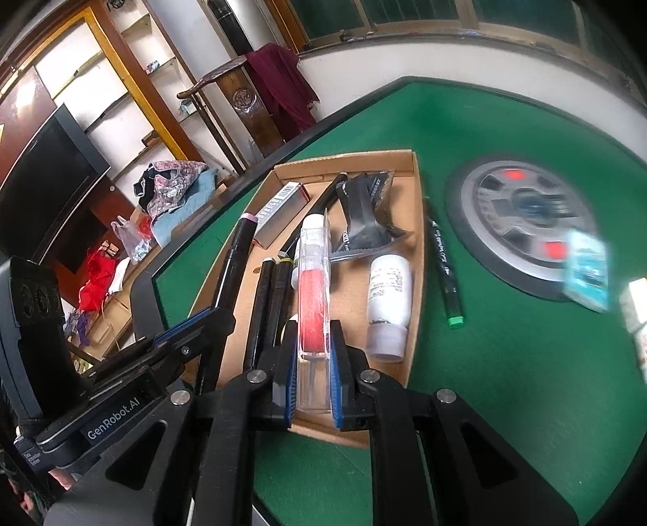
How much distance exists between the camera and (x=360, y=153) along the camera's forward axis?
27.8cm

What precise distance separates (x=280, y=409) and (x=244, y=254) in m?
0.117

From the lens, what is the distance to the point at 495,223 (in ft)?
0.647

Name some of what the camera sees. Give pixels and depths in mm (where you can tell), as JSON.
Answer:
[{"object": "small teal packet", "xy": [586, 267]}, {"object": "green-capped pen", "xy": [445, 275], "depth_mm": 178}]

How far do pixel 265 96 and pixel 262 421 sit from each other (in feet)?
3.746

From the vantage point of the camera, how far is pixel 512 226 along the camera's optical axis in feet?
0.613

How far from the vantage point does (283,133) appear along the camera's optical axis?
101.0 centimetres

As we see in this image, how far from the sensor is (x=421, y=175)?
10.73 inches

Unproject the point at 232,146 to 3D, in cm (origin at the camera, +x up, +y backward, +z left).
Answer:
(89.1, -164.5, 58.4)

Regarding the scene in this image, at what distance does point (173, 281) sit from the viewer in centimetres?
32.7

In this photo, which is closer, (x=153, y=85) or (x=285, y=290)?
(x=285, y=290)

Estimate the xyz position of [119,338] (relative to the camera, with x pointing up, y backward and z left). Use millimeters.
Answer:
(-487, -1265, 1292)

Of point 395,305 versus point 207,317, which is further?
point 395,305

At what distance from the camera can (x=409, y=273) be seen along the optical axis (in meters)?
0.173

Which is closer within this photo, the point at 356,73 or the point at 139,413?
the point at 139,413

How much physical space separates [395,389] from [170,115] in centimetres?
190.1

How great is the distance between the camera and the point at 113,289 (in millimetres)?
1258

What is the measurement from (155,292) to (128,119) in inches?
66.69
